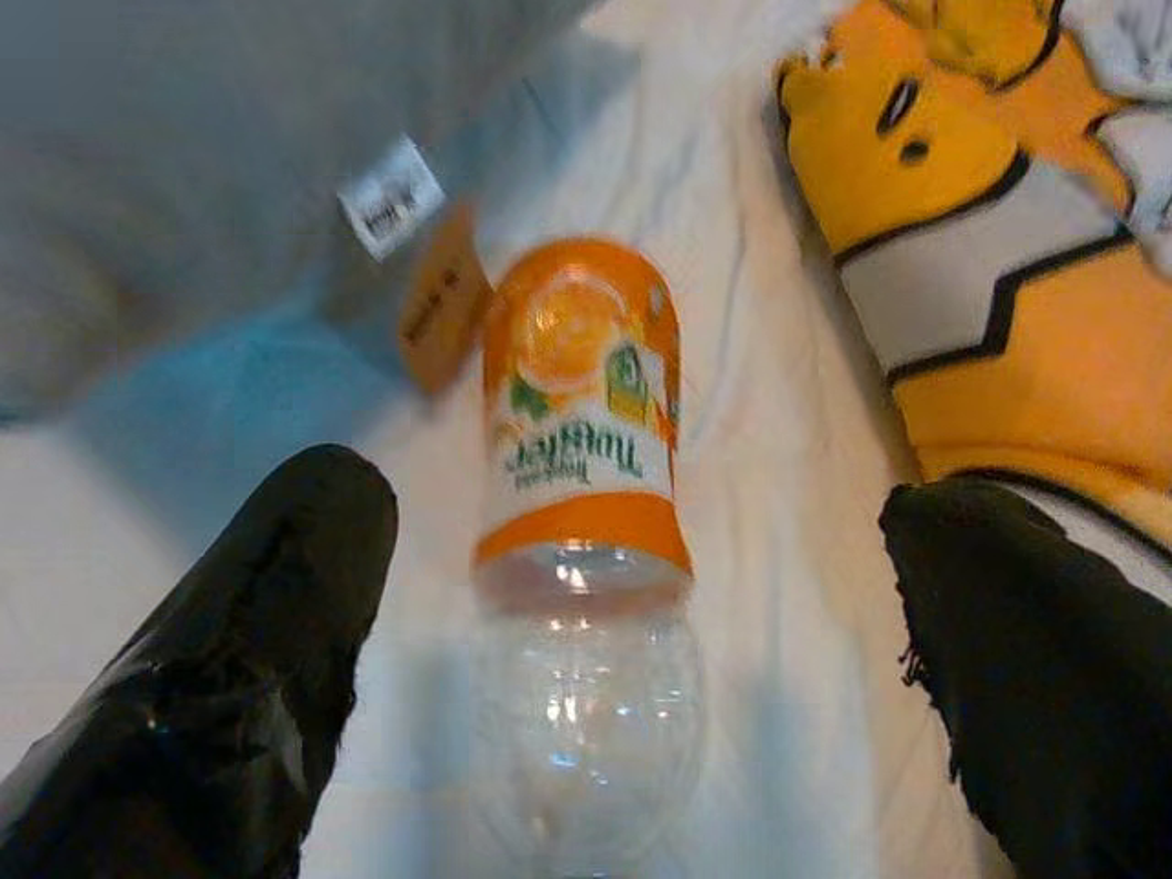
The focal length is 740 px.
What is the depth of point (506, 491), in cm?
20.0
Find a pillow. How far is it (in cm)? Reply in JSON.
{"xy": [226, 90], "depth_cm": 13.3}
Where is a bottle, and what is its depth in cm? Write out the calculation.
Position in the image: (588, 663)
Opposite edges: (474, 559), (689, 557)
Size in the image = sqrt((689 - 474)**2 + (559 - 557)**2) = 215 px
True size ~ 5.9 cm
Depth = focal length * true size / size in the image = 740 * 5.9 / 215 = 20.3 cm
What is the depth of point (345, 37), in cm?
15.5
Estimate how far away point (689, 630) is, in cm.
20.4
